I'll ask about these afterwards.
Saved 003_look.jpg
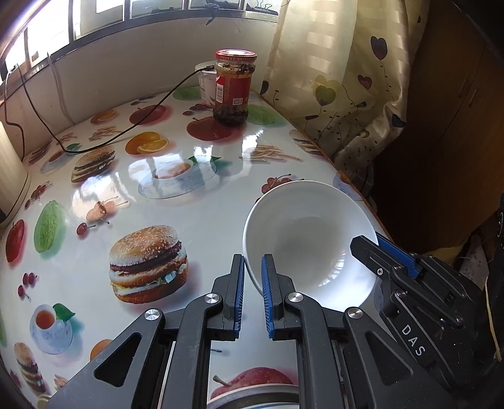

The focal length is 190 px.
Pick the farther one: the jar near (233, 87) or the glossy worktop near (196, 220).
The jar.
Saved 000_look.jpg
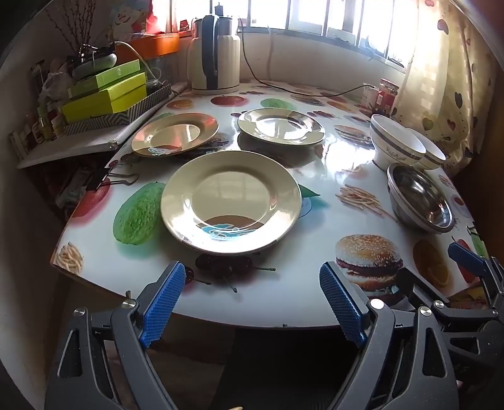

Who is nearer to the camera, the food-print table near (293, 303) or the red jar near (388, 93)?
The food-print table.
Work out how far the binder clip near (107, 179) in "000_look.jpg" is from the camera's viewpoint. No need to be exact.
Roughly 9 inches.
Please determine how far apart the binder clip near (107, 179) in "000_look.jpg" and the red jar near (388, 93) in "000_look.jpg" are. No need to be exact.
Roughly 29 inches.
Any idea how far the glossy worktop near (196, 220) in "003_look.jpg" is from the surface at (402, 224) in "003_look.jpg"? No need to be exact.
Roughly 35 inches.
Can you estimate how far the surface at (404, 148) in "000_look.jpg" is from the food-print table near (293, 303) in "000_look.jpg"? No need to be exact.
Roughly 10 inches.
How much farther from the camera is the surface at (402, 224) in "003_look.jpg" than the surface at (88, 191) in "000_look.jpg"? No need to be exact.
19 inches.
